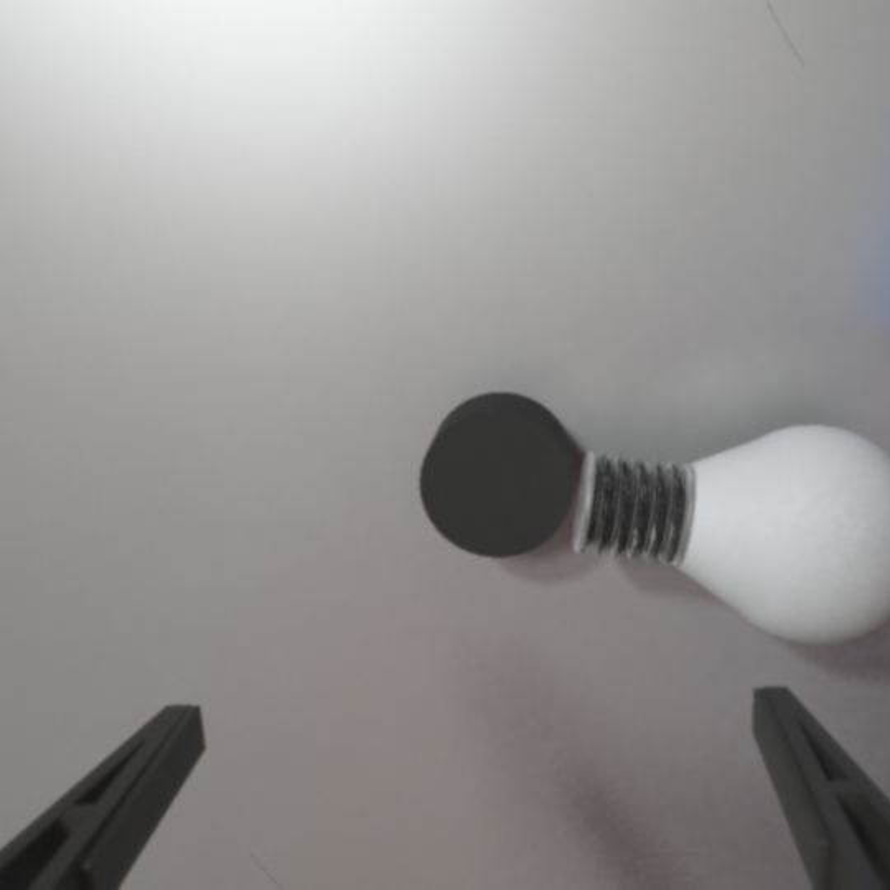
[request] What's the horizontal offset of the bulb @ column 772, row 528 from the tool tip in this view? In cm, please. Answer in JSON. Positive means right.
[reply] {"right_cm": 6.1}
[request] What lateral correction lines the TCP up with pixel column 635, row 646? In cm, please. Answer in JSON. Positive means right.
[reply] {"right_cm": 3.6}
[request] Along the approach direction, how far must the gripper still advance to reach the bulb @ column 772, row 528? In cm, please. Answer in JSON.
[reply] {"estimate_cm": 6.4}
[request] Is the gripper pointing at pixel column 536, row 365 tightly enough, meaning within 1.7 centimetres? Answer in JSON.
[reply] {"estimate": false}
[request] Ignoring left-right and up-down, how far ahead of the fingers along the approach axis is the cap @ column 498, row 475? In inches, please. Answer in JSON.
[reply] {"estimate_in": 3.5}
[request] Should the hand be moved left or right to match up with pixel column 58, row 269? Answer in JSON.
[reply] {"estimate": "left"}
